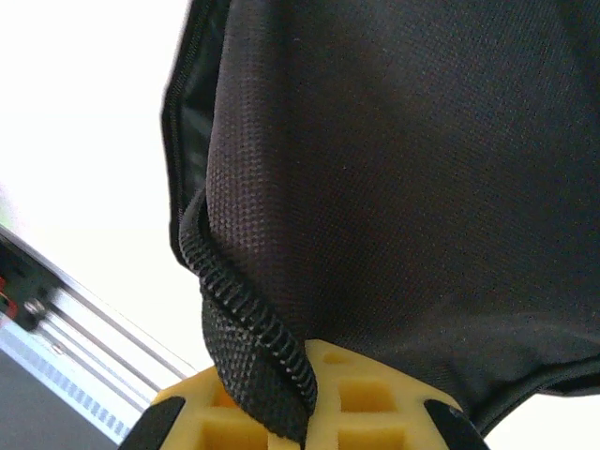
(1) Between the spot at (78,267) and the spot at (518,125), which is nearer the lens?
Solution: The spot at (518,125) is nearer.
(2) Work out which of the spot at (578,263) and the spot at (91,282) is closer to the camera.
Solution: The spot at (578,263) is in front.
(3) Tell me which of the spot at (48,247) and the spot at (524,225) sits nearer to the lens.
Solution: The spot at (524,225) is closer to the camera.
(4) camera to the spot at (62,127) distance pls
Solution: 35.5 cm from the camera.
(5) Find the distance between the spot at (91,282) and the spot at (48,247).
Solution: Just about 6.2 cm.
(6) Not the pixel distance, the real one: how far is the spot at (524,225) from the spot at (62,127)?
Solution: That's roughly 39.4 cm.
